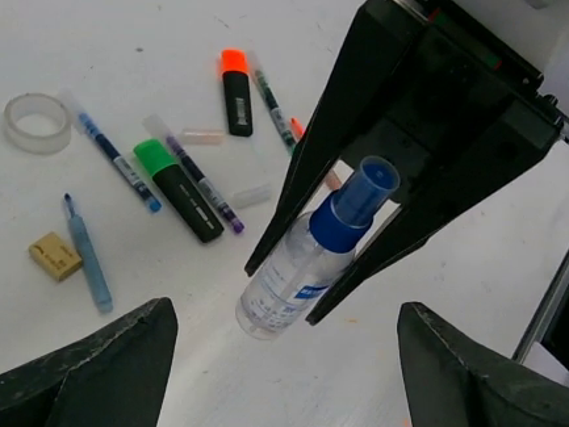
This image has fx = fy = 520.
The camera sees the blue pen seen at (87, 251) at a depth of 40 cm.
Of the orange highlighter seen at (237, 92) and the tan eraser seen at (55, 256), the more distant from the viewpoint is the orange highlighter.
The bottle seen at (301, 263) has a depth from the camera of 22 cm.
Of point (170, 350) and point (358, 305), the one sitting further away is point (358, 305).
